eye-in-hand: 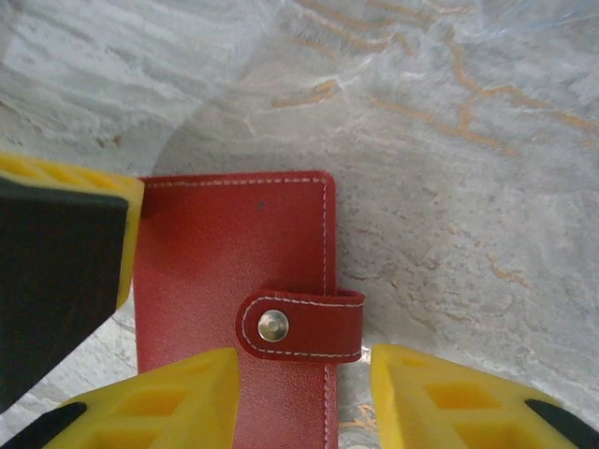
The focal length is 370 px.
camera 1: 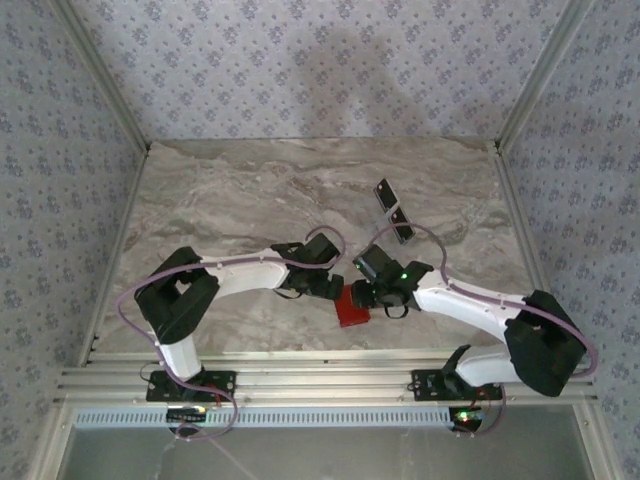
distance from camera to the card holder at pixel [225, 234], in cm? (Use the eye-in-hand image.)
12.2
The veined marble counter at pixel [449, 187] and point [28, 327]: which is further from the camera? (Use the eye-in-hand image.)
veined marble counter at pixel [449, 187]
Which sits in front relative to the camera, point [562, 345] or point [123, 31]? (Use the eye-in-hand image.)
point [562, 345]
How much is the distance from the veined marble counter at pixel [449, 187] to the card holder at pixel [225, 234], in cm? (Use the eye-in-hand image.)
7.6
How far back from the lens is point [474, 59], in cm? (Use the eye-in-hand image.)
11.5
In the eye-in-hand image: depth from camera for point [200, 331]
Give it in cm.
12.7
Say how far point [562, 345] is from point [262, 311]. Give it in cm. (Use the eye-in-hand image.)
9.8
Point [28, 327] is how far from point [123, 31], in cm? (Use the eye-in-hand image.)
11.5
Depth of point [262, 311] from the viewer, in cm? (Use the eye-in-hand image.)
11.3
